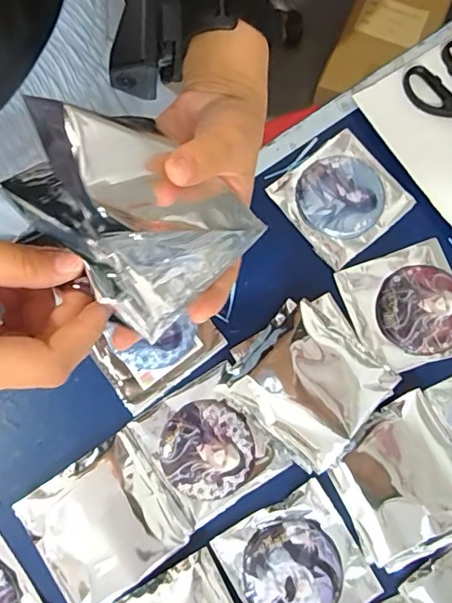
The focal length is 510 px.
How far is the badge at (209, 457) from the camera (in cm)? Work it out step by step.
Edges: (168, 397), (238, 499)
Real size ≈ 9.6 cm
Size in the image = √((238 − 168)² + (499 − 397)²) = 124 px
Distance from the camera = focal length × real size ÷ size in the image = 510 × 9.6 ÷ 124 = 39.5 cm
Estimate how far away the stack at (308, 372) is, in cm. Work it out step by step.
Edges: (330, 293), (231, 397)
Real size ≈ 11.0 cm
Size in the image = √((330 − 231)² + (397 − 293)²) = 144 px
Distance from the camera = focal length × real size ÷ size in the image = 510 × 11.0 ÷ 144 = 39.0 cm
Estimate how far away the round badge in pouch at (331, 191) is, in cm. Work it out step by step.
Edges: (303, 160), (372, 243)
Real size ≈ 9.3 cm
Size in the image = √((372 − 303)² + (243 − 160)²) = 108 px
Distance from the camera = focal length × real size ÷ size in the image = 510 × 9.3 ÷ 108 = 43.9 cm
